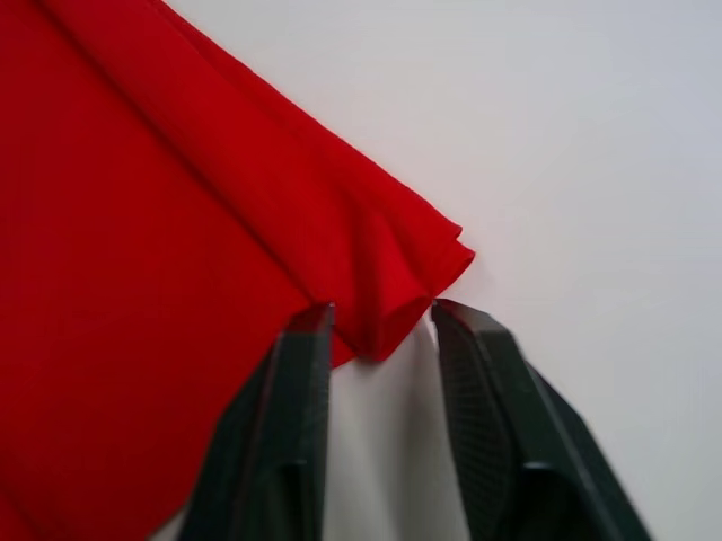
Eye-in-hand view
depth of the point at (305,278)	0.11 metres
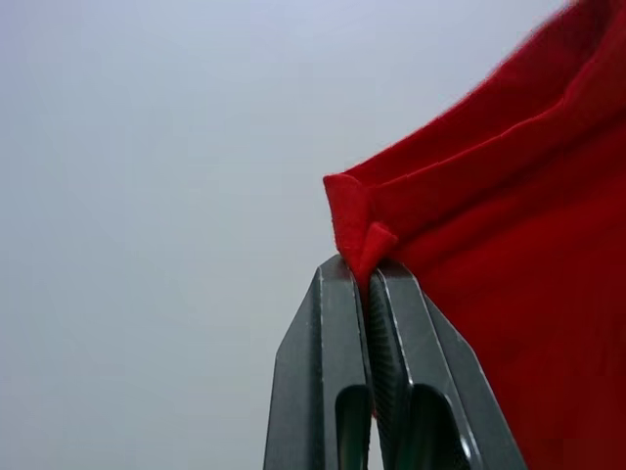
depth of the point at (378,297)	0.08 metres
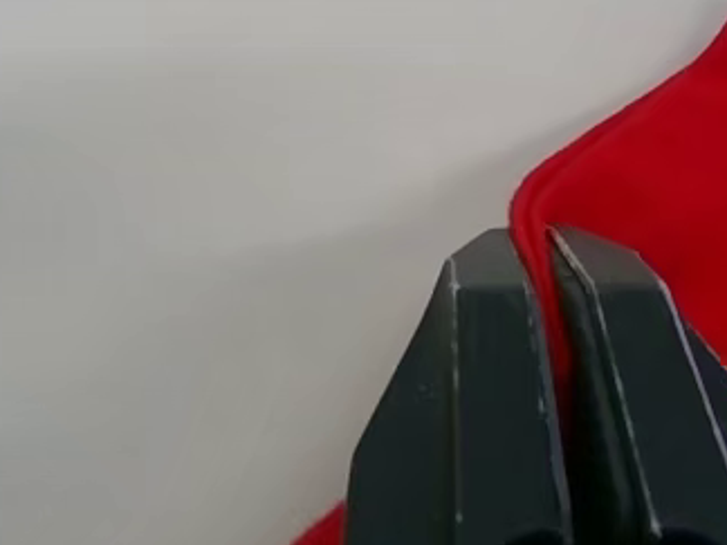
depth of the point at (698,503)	0.06 metres
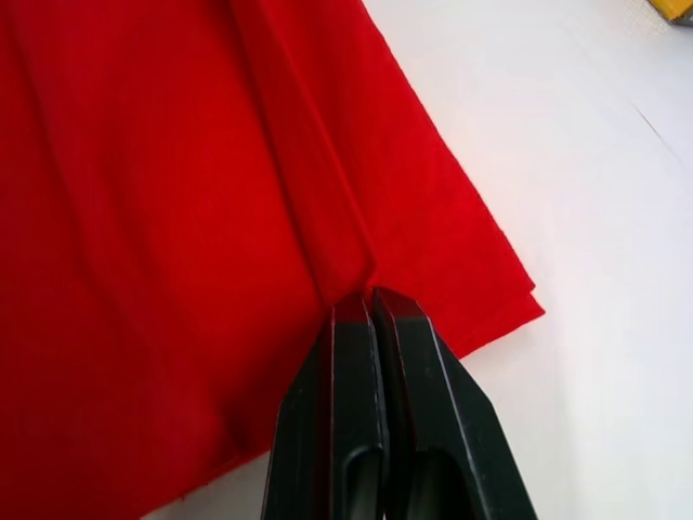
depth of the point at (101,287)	0.09 metres
